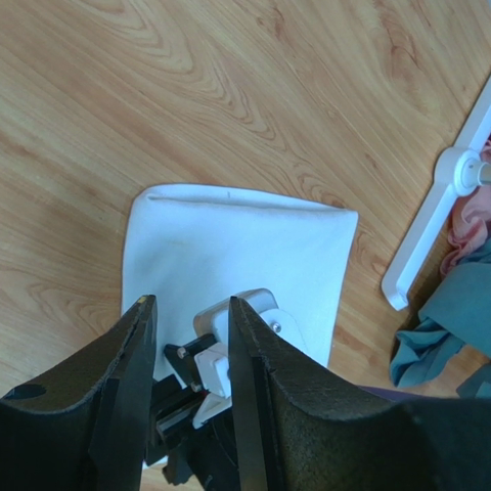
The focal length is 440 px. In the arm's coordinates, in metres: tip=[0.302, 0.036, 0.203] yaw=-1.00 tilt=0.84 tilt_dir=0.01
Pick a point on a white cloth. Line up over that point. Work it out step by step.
White cloth: pixel (223, 240)
Going straight down, the gripper lands at: (52, 227)
Error right in the picture ~ 0.149 m
Error up in the picture ~ -0.022 m
Picture right, in the arm's axes = (cos(yaw), sin(yaw)) = (cos(-1.00), sin(-1.00)) = (0.540, -0.841)
Picture up, in the arm's axes = (-sin(yaw), cos(yaw)) = (0.841, 0.540)
Move = error right * picture right + error up * picture up = 0.149 * (0.540, -0.841) + (-0.022) * (0.841, 0.540) = (0.062, -0.137) m
Target = tip + move = (0.302, 0.036) + (0.062, -0.137) = (0.364, -0.101) m
Distance to move = sqrt(0.062**2 + (-0.137)**2) = 0.150 m
Lined up already (within 0.02 m)? 0.150 >= 0.02, so no
